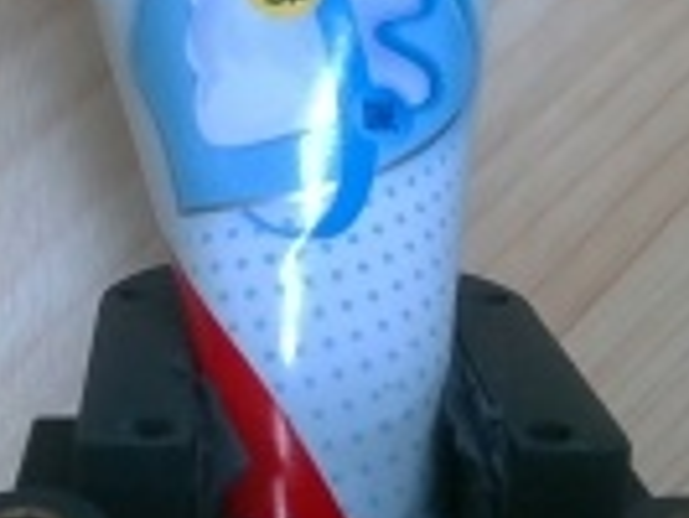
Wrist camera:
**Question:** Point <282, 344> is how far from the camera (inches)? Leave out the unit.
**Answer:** 3.4

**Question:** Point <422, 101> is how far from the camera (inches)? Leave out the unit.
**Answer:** 3.6

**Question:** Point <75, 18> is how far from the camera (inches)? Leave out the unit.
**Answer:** 5.8

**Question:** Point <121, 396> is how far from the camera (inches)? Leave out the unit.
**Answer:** 3.3

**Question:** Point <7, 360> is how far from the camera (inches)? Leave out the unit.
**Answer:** 5.3

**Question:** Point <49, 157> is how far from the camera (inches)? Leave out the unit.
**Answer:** 5.6

